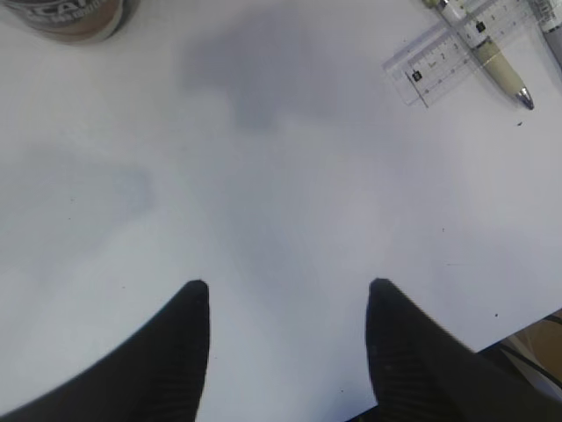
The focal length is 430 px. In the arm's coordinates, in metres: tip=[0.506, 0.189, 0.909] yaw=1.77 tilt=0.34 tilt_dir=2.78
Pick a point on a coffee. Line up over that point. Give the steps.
Coffee: at (68, 21)
Going straight down, the gripper lands at: (243, 232)
Error right in the image ≈ -0.080 m
Error up in the image ≈ 0.101 m
Image right, in the arm's axes = (cos(yaw), sin(yaw)) = (cos(1.77), sin(1.77)) = (-0.198, 0.980)
Image up, in the arm's axes = (-sin(yaw), cos(yaw)) = (-0.980, -0.198)
Move = error right * image right + error up * image up = -0.080 * (-0.198, 0.980) + 0.101 * (-0.980, -0.198) = (-0.083, -0.098) m
Target = tip + move = (0.506, 0.189) + (-0.083, -0.098) = (0.423, 0.091) m
Distance to move = sqrt((-0.083)^2 + (-0.098)^2) = 0.128 m
Lined up before the move (within 0.02 m)? 0.128 >= 0.02, so no
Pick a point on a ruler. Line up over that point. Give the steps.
Ruler: at (434, 65)
Going straight down, the gripper lands at: (243, 232)
Error right in the image ≈ 0.116 m
Error up in the image ≈ 0.101 m
Image right, in the arm's axes = (cos(yaw), sin(yaw)) = (cos(1.77), sin(1.77)) = (-0.198, 0.980)
Image up, in the arm's axes = (-sin(yaw), cos(yaw)) = (-0.980, -0.198)
Move = error right * image right + error up * image up = 0.116 * (-0.198, 0.980) + 0.101 * (-0.980, -0.198) = (-0.122, 0.094) m
Target = tip + move = (0.506, 0.189) + (-0.122, 0.094) = (0.384, 0.283) m
Distance to move = sqrt((-0.122)^2 + 0.094^2) = 0.154 m
Lined up before the move (within 0.02 m)? 0.154 >= 0.02, so no
